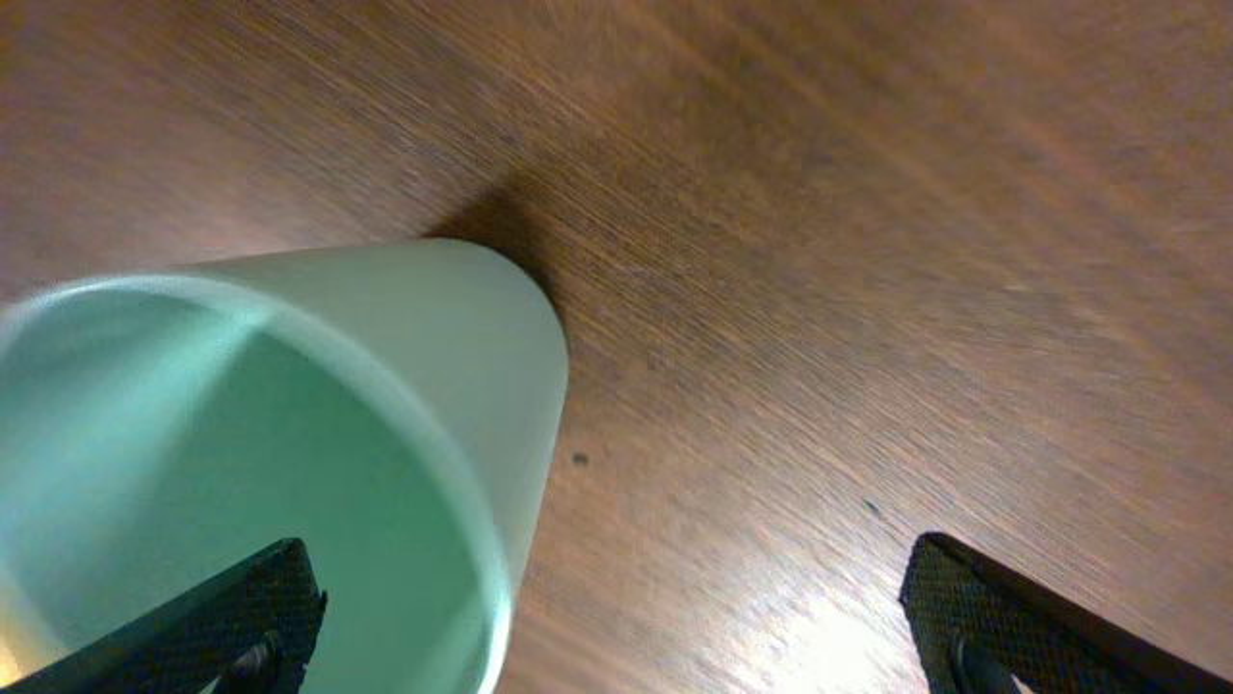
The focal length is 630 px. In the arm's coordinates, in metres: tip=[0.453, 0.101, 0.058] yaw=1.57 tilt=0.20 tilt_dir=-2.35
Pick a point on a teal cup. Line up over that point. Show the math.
Teal cup: at (245, 407)
Going straight down, the gripper lands at: (652, 400)
Error right in the image ≈ -0.083 m
Error up in the image ≈ 0.008 m
Image right, in the arm's axes = (cos(yaw), sin(yaw)) = (cos(1.57), sin(1.57)) = (0.001, 1.000)
Image up, in the arm's axes = (-sin(yaw), cos(yaw)) = (-1.000, 0.001)
Move = error right × image right + error up × image up = -0.083 × (0.001, 1.000) + 0.008 × (-1.000, 0.001) = (-0.008, -0.083) m
Goal = tip + move = (0.453, 0.101) + (-0.008, -0.083) = (0.445, 0.018) m
Distance to move = √((-0.008)² + (-0.083)²) = 0.083 m
Lined up already (within 0.02 m)? 0.083 ≥ 0.02, so no
